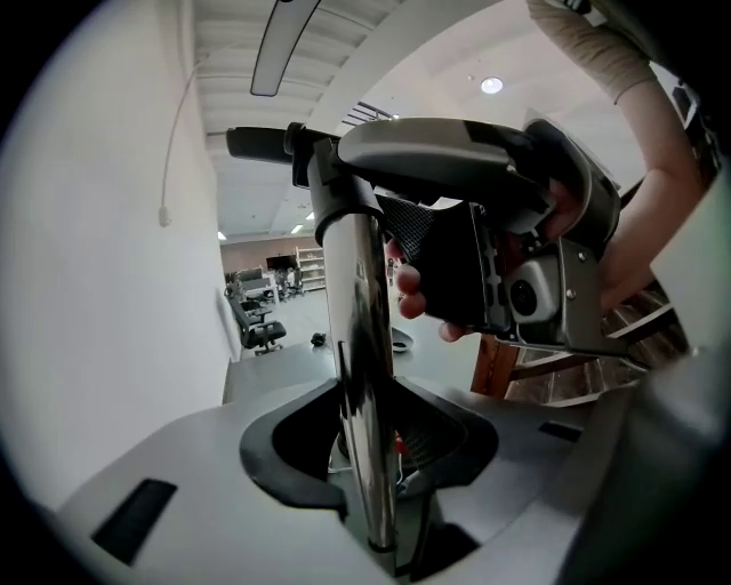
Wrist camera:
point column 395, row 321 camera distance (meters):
2.66
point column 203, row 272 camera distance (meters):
1.32
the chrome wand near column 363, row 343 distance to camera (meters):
0.10
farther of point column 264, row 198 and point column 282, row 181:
point column 264, row 198
